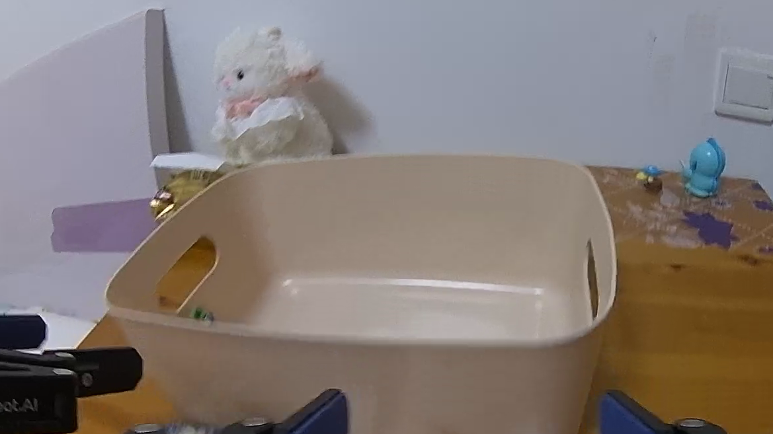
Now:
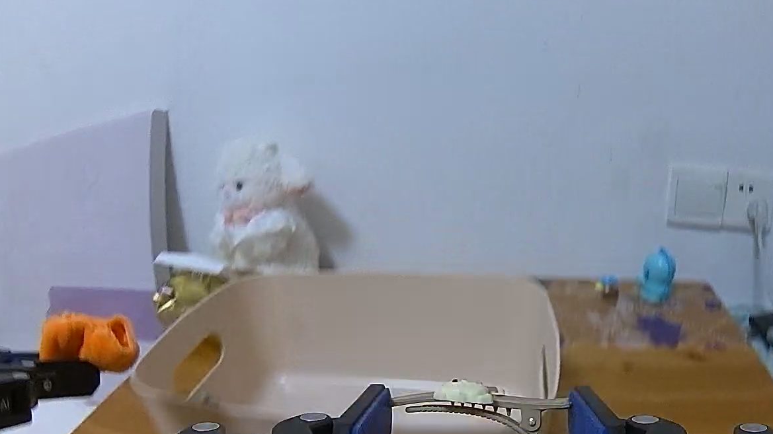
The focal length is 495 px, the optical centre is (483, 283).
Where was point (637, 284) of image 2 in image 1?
[682, 176]
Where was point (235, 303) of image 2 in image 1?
[230, 200]
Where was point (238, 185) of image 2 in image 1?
[239, 75]
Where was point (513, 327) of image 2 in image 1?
[552, 217]
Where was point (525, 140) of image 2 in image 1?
[559, 15]
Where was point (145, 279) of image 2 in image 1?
[148, 187]
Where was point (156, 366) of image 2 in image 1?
[135, 281]
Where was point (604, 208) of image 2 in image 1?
[646, 92]
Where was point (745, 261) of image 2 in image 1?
out of view
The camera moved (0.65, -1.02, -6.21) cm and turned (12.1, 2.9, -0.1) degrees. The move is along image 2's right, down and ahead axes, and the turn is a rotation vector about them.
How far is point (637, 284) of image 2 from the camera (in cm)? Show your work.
Same point in image 1: (682, 176)
Lens distortion: too large to triangulate
Depth: about 69.3 cm
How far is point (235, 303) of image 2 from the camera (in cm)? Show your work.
Same point in image 1: (230, 200)
Lens distortion: too large to triangulate
Depth: about 42.3 cm
